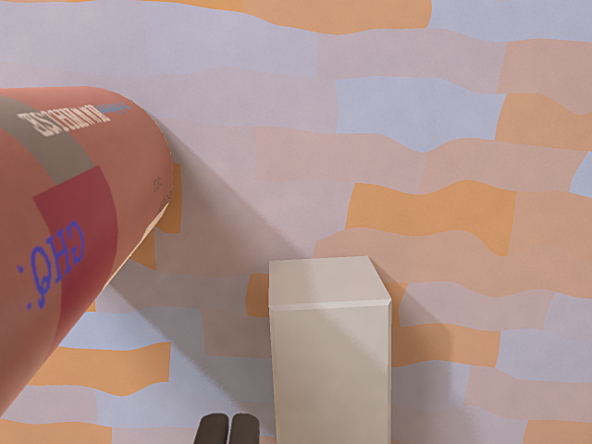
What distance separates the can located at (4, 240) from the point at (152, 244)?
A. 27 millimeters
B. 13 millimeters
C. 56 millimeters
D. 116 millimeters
D.
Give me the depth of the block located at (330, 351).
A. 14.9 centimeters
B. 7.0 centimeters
A.
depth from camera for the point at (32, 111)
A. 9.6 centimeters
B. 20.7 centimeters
A.
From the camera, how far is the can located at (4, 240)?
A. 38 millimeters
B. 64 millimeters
B.
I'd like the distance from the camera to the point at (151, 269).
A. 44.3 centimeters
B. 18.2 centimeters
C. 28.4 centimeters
B.
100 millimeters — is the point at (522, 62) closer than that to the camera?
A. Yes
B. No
B.
